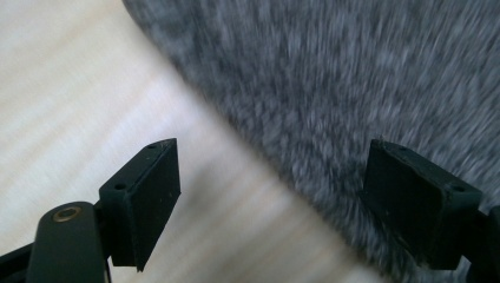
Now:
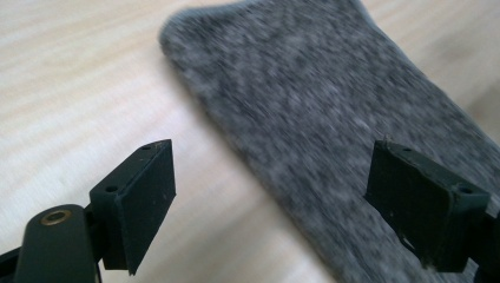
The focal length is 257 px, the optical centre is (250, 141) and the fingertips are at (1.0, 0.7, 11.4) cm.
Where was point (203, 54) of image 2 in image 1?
[171, 8]
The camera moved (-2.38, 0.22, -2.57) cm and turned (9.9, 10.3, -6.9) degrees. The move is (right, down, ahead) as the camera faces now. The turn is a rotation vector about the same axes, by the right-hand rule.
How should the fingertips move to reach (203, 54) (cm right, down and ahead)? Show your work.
In image 1: (171, 8)
Lens distortion: small
Corrected for the turn = (171, 8) rotated by (-9.9, -10.3, 6.9) degrees = (140, 43)
Parallax in x = 140 - 203 = -63 px
Pixels from centre = 140 - 250 = -110 px
Depth = (focal length × move right - pixels from centre × move ahead) / parallax = (257 × (-2.38) - (-110) × (-2.57)) / (-63) = (-611.66 - 282.7) / (-63) = -894.36 / (-63) = 14.2 cm
Right of the camera = (x - centre x) × depth / focal length = (203 - 250) × 14.2 / 257 = -2.6 cm
Down from the camera = (y - centre y) × depth / focal length = (54 - 141) × 14.2 / 257 = -4.8 cm
From the fingertips = (right, down, depth) - fingertips = (-2.6, -4.8, 14.2) - (1.0, 0.7, 11.4) = (-3.6, -5.5, 2.8) cm
Between the fingers? no
